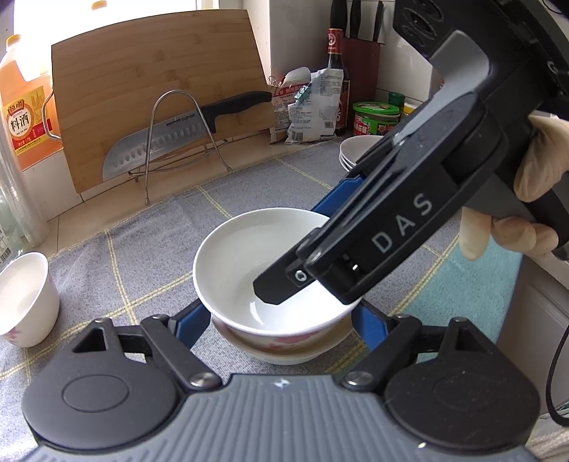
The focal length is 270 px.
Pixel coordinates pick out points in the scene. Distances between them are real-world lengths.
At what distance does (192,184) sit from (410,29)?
359 millimetres

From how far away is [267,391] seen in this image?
0.179 feet

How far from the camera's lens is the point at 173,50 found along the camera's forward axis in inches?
12.26

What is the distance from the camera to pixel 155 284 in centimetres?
24.2

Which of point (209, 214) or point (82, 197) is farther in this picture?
point (82, 197)

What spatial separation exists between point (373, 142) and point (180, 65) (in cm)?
34.7

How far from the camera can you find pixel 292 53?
1.581 ft

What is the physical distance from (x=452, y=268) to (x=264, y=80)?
16.51 inches

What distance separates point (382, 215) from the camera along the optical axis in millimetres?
66

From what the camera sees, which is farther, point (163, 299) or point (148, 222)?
point (148, 222)

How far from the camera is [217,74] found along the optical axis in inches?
14.28

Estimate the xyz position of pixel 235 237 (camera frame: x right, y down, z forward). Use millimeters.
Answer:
(-32, -1, 184)

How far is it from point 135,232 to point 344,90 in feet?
1.548

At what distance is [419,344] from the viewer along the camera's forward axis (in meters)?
0.085

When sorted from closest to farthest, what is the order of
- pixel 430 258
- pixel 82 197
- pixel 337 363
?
1. pixel 337 363
2. pixel 430 258
3. pixel 82 197

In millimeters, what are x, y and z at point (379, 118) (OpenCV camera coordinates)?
(196, -241, 468)

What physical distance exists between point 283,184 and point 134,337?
1.067 feet

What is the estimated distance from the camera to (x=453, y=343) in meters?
0.069

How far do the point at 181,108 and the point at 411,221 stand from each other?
1.249 ft

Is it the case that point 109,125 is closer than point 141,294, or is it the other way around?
point 141,294

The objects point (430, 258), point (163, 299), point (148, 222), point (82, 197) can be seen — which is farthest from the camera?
point (82, 197)

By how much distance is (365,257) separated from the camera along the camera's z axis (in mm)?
69

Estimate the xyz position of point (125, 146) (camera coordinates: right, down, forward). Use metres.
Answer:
(-0.217, -0.128, 0.305)
